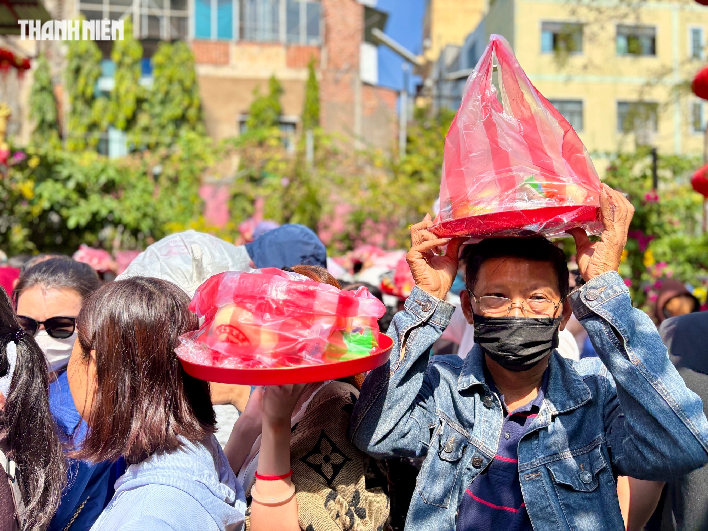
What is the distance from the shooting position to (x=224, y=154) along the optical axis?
13.2 m

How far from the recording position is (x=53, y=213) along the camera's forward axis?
9.89m

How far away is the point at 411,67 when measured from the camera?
20609mm

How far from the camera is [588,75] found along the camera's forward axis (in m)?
21.4

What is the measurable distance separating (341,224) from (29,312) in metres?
11.1

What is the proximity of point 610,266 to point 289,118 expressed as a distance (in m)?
15.8

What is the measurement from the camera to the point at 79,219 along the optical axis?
9.77 meters

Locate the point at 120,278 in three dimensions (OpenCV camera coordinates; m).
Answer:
(-0.81, 0.05, 2.06)

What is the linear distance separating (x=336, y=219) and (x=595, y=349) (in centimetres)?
1205

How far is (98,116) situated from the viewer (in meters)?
15.2

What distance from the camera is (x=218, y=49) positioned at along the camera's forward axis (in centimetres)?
1648

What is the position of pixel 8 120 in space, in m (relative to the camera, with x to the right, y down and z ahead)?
(-8.80, -3.68, 15.05)

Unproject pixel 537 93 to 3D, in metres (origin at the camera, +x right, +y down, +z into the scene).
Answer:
(0.56, -0.53, 1.81)

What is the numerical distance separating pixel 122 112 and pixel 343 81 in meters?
6.12

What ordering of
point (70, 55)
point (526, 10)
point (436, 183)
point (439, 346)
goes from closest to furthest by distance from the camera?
point (439, 346) → point (436, 183) → point (70, 55) → point (526, 10)

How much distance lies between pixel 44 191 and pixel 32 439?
882cm

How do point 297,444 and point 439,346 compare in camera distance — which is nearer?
point 297,444

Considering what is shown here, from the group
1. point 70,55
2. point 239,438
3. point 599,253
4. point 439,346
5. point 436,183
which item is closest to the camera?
point 599,253

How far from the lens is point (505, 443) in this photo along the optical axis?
181 centimetres

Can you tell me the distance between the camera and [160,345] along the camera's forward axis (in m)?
1.69

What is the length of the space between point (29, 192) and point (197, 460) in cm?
888

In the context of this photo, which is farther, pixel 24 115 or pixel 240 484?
pixel 24 115
